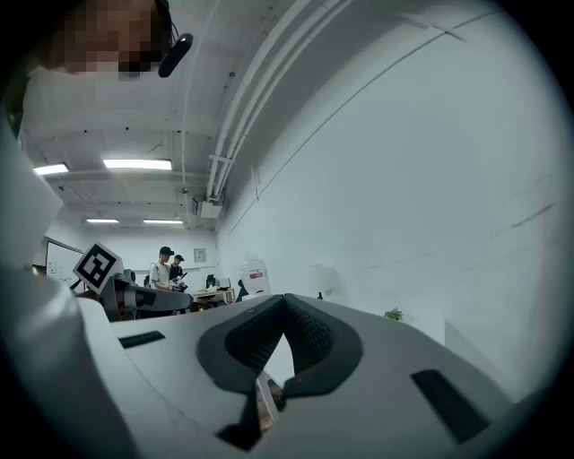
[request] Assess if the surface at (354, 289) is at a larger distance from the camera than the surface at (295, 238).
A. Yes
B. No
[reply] B. No
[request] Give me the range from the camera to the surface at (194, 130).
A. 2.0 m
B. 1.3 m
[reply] A. 2.0 m
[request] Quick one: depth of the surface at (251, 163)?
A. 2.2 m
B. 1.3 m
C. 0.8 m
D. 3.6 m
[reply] A. 2.2 m
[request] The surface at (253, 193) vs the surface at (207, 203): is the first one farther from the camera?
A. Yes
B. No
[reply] B. No
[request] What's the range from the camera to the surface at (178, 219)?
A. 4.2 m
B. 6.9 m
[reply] A. 4.2 m
